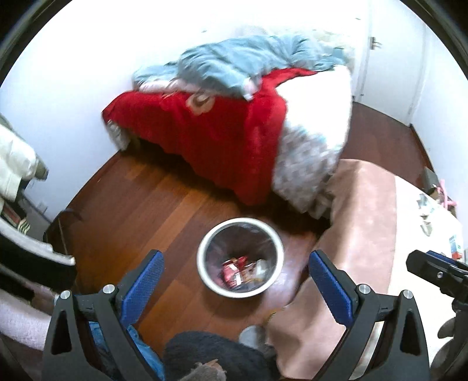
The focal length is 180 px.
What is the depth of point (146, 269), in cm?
8.6
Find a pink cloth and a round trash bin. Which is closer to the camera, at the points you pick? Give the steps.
Pink cloth: pixel (363, 223), depth: about 34.6 cm
Round trash bin: pixel (202, 258), depth: about 51.1 cm
Compare the depths: 34.6 < 51.1
Answer: pink cloth
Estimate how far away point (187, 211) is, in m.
0.952
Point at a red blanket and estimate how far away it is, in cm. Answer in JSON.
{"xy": [211, 132], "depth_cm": 70.0}
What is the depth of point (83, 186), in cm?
110.5
